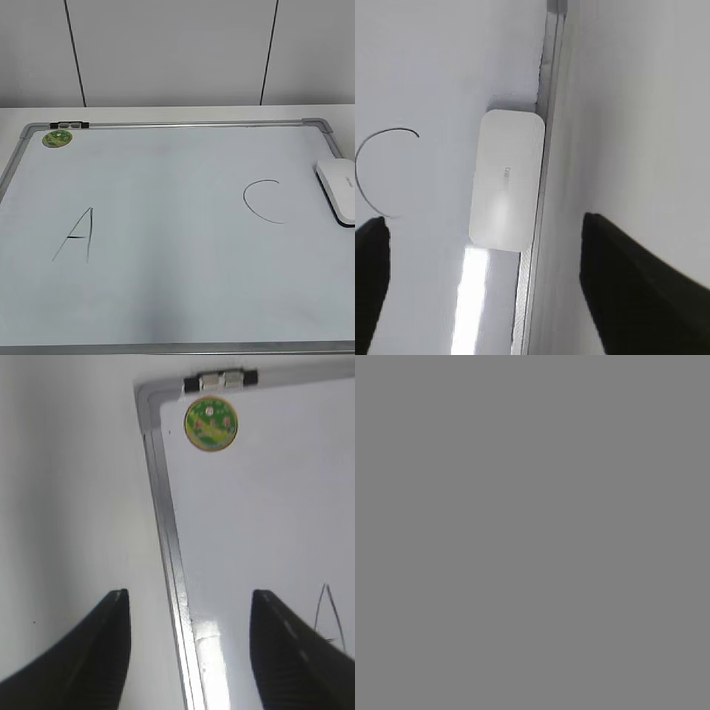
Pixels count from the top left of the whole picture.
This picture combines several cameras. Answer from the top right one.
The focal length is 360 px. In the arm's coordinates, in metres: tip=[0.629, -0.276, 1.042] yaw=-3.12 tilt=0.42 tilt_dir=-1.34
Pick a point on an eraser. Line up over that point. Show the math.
Eraser: pixel (505, 178)
Spot straight below the gripper: (500, 185)
Error right in the image ≈ 0.005 m
Error up in the image ≈ 0.007 m
Image right, in the arm's axes = (cos(yaw), sin(yaw)) = (cos(-3.12), sin(-3.12)) = (-1.000, -0.022)
Image up, in the arm's axes = (-sin(yaw), cos(yaw)) = (0.022, -1.000)
Move = error right × image right + error up × image up = 0.005 × (-1.000, -0.022) + 0.007 × (0.022, -1.000) = (-0.005, -0.007) m
Goal = tip + move = (0.629, -0.276) + (-0.005, -0.007) = (0.624, -0.283) m
Length of the move = √((-0.005)² + (-0.007)²) = 0.009 m
Lined up to begin with (within 0.02 m)? 0.009 < 0.02, so yes
